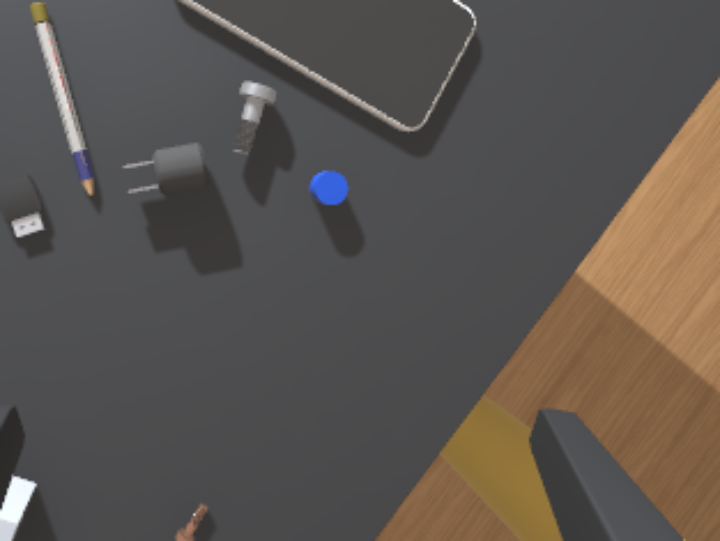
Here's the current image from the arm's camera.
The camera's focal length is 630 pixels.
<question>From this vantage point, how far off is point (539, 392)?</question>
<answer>1.507 m.</answer>
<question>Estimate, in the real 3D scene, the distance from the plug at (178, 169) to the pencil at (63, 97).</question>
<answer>They're about 0.071 m apart.</answer>
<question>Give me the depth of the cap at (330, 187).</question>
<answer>It's roughly 0.336 m from the lens.</answer>
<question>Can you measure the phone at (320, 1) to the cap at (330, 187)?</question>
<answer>They're about 0.100 m apart.</answer>
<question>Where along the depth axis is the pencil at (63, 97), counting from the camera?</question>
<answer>Roughly 0.296 m.</answer>
